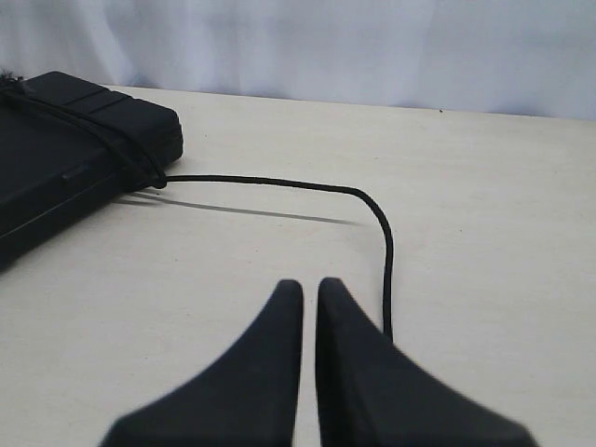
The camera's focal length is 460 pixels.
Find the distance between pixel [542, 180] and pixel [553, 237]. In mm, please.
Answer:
115
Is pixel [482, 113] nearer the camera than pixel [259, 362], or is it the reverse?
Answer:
pixel [259, 362]
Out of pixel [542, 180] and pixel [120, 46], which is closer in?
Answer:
pixel [542, 180]
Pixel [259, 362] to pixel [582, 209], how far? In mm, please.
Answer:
520
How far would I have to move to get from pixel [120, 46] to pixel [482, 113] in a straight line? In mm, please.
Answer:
558
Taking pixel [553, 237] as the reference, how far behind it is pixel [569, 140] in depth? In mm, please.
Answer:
181
